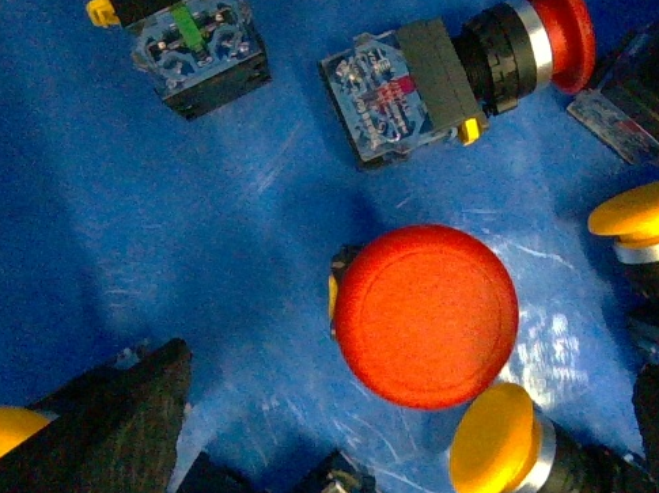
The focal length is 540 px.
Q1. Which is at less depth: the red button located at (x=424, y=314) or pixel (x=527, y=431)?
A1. The red button located at (x=424, y=314)

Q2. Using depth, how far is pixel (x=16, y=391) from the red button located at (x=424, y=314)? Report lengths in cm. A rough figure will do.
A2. 14 centimetres

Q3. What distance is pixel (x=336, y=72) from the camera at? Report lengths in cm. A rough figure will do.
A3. 15 centimetres

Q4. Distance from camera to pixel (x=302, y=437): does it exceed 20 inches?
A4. No

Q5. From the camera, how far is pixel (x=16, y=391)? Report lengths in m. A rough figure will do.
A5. 0.18 metres

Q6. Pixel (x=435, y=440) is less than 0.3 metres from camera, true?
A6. Yes

